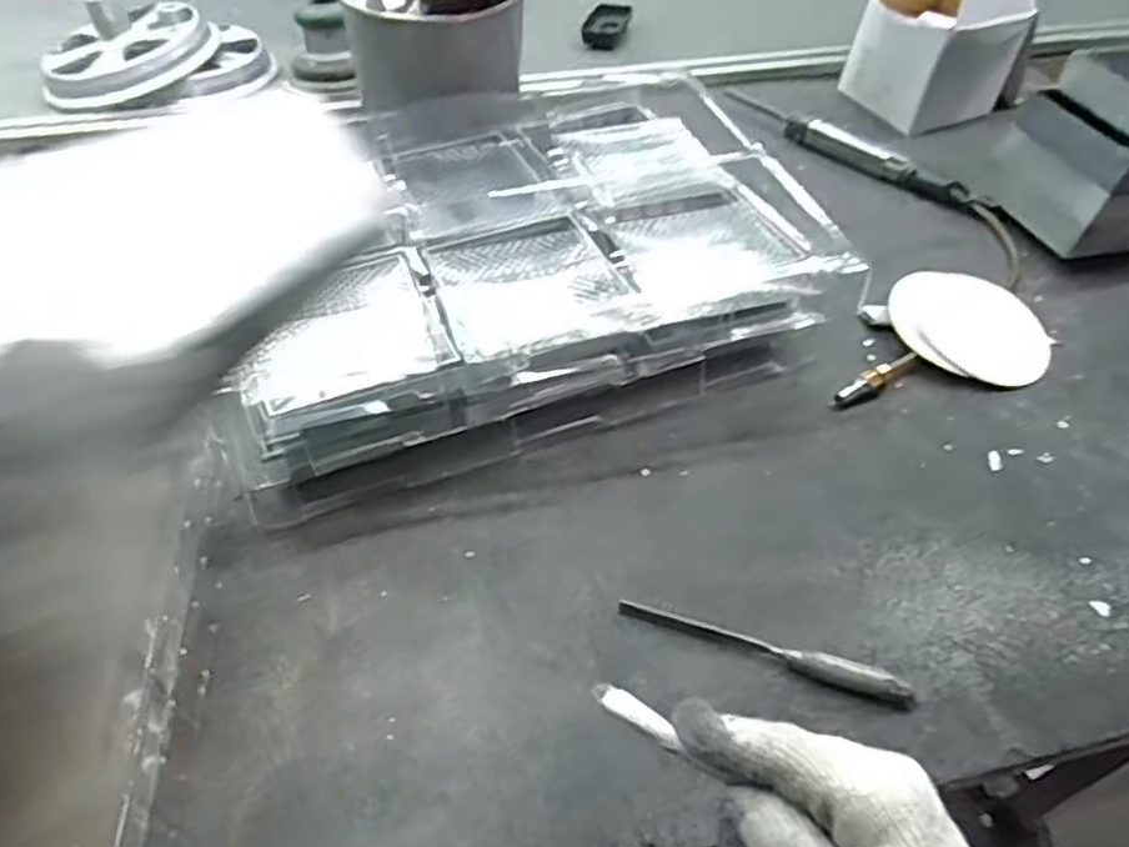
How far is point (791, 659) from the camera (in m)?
0.488
